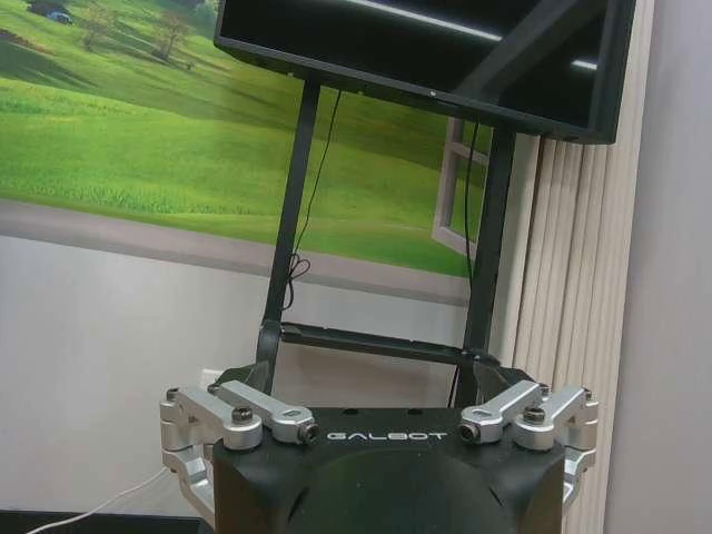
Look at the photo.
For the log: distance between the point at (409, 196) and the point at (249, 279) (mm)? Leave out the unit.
496

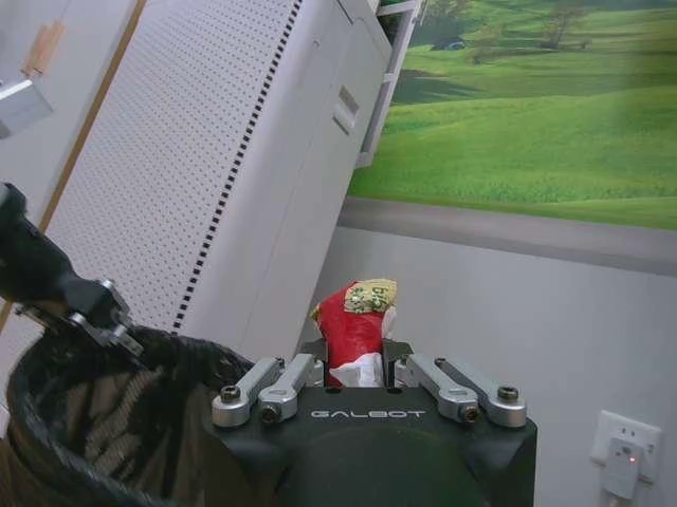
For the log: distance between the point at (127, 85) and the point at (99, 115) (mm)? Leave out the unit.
100

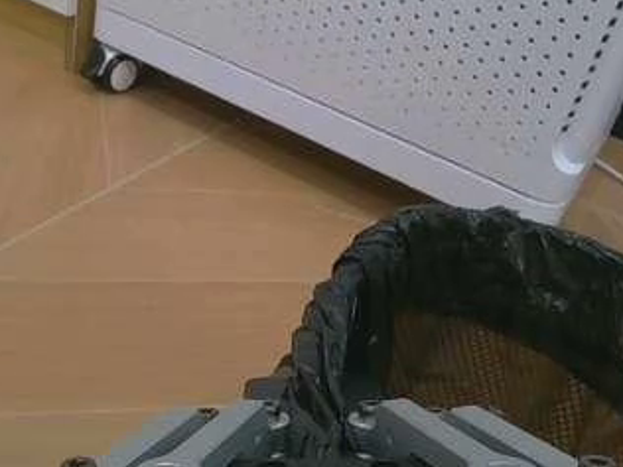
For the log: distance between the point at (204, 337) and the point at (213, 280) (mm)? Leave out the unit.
73

